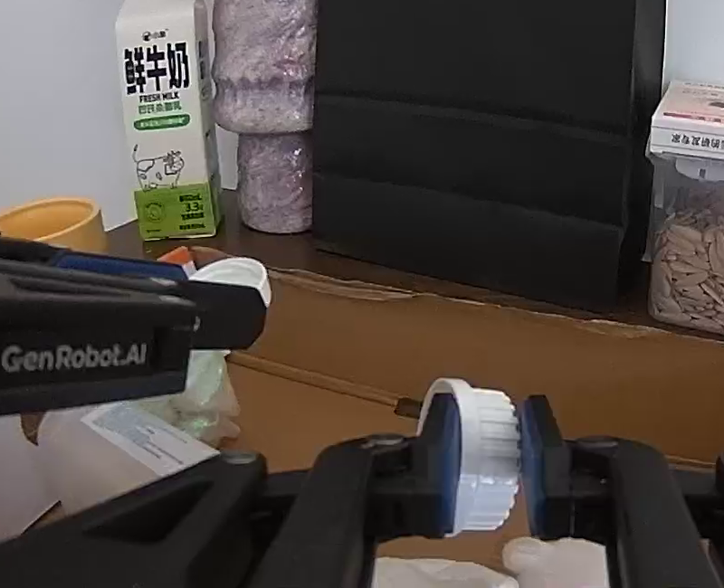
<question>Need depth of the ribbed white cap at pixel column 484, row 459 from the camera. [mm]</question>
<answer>approximately 111 millimetres</answer>
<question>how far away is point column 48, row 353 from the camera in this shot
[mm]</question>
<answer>approximately 103 millimetres</answer>
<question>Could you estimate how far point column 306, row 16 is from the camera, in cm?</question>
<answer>approximately 51.6 centimetres</answer>
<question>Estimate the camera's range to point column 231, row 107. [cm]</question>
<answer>approximately 55.6 centimetres</answer>
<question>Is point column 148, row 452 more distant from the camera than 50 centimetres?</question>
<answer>no</answer>
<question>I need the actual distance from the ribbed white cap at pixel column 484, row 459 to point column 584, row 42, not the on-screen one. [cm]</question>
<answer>approximately 35.3 centimetres</answer>
